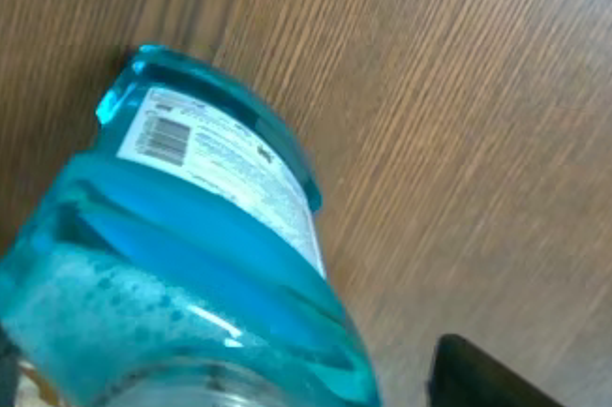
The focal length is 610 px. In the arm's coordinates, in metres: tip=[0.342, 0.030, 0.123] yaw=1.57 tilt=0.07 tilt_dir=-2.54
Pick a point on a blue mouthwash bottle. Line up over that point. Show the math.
Blue mouthwash bottle: pixel (164, 302)
Spot straight below the gripper: (218, 365)
Gap right in the picture ≈ -0.009 m
Gap up in the picture ≈ 0.008 m
Picture right, in the arm's axes = (cos(yaw), sin(yaw)) = (cos(1.57), sin(1.57)) = (0.001, 1.000)
Picture up, in the arm's axes = (-sin(yaw), cos(yaw)) = (-1.000, 0.001)
Move = gap right × picture right + gap up × picture up = -0.009 × (0.001, 1.000) + 0.008 × (-1.000, 0.001) = (-0.008, -0.009) m
Target = tip + move = (0.342, 0.030) + (-0.008, -0.009) = (0.334, 0.021) m
Distance to move = √((-0.008)² + (-0.009)²) = 0.012 m
Lined up before moving (within 0.02 m)? 0.012 < 0.02, so yes
